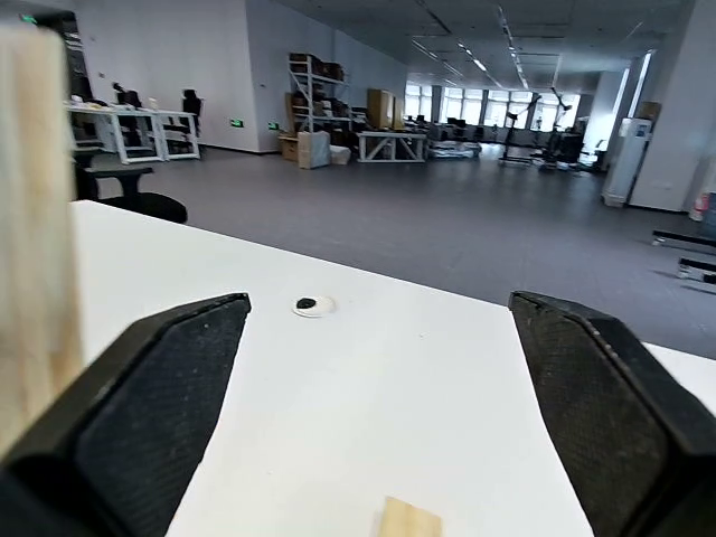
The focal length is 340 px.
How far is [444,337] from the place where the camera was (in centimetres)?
39.0

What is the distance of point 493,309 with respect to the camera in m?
0.455

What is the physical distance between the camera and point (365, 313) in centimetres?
42.4

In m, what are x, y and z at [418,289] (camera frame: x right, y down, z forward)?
(0.071, 0.006, 0.491)

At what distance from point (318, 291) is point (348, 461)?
10.21 inches

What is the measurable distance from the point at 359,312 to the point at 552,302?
0.348 metres

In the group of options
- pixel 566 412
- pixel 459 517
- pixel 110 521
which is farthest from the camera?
pixel 459 517

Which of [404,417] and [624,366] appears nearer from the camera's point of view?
[624,366]

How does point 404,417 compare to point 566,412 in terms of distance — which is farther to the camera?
point 404,417

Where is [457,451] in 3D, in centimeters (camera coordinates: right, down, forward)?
(6.6, 12.6, 25.9)

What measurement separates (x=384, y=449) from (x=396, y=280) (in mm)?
289

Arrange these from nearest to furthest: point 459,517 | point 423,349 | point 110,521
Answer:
1. point 110,521
2. point 459,517
3. point 423,349

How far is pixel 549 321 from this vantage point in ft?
0.262

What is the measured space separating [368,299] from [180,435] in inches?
15.52

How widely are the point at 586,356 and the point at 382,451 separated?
0.220m

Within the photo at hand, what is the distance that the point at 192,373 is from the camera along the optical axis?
0.071 m

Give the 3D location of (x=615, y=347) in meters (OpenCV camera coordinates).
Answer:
(0.045, 0.012, 0.063)

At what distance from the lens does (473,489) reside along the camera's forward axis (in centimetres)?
23.3

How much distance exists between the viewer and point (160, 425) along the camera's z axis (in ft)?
0.201

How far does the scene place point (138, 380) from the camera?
57mm

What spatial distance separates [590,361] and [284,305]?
39.2 centimetres

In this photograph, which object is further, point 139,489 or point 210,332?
point 210,332

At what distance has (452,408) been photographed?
29.5 centimetres
